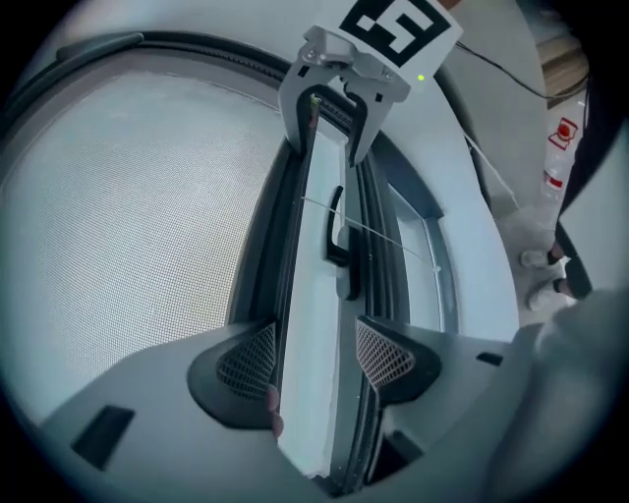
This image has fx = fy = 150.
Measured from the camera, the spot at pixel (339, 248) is 21 cm away.
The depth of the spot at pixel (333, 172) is 33 cm.
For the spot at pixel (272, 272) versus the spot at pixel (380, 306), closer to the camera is the spot at pixel (272, 272).
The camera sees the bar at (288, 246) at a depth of 11 cm.
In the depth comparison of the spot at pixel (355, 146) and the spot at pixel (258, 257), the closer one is the spot at pixel (258, 257).
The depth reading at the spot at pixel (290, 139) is 13 cm.
